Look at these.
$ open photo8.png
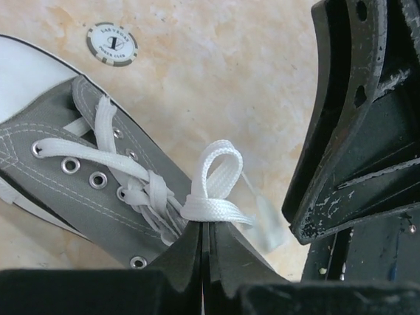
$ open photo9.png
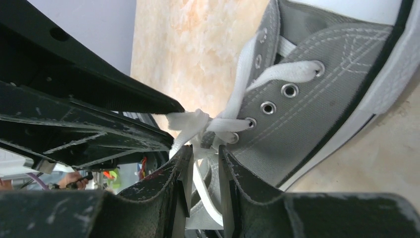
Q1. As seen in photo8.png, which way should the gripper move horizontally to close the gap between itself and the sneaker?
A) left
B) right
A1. A

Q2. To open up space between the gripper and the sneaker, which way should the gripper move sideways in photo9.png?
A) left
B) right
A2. A

